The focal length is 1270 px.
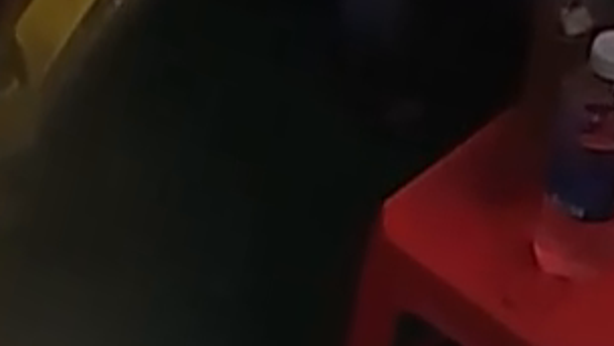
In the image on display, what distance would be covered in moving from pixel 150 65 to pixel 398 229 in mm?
1036

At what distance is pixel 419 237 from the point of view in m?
1.043

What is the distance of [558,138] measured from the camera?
92.0 centimetres

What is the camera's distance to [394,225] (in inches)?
41.29

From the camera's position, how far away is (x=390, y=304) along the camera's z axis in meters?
1.049

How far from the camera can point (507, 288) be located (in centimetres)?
101.7

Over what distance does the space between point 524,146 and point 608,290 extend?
13.9cm

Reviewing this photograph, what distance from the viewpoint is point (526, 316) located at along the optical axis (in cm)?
100.9

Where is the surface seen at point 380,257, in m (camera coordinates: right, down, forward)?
(0.060, 0.069, 1.031)

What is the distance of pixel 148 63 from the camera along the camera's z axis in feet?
6.611

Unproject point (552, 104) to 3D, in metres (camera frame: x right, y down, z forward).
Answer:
(0.177, -0.049, 0.931)

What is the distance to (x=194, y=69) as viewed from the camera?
79.39 inches

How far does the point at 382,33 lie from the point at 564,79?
0.910 meters

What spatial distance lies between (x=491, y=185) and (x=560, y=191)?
3.10 inches

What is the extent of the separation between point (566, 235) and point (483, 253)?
72mm

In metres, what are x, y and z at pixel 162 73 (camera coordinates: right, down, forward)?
(-0.230, -0.157, 2.029)

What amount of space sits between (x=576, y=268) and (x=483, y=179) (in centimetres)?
9.9

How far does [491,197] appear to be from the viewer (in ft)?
3.278
